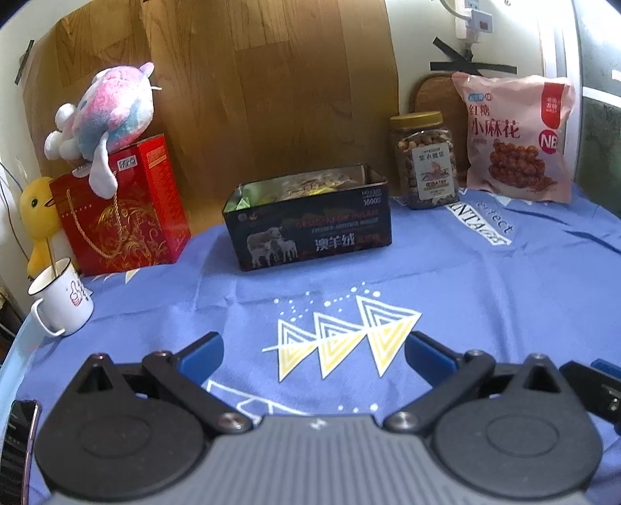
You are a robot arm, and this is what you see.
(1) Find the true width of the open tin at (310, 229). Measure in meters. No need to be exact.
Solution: 0.20 meters
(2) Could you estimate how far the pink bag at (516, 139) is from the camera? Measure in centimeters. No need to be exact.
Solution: 36 centimeters
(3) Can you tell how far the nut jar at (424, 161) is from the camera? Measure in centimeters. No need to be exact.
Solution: 40 centimeters
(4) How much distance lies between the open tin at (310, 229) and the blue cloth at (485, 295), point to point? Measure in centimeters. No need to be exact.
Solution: 21 centimeters
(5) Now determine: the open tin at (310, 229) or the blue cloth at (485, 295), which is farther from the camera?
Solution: the open tin
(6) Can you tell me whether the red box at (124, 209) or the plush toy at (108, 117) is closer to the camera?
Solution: the plush toy
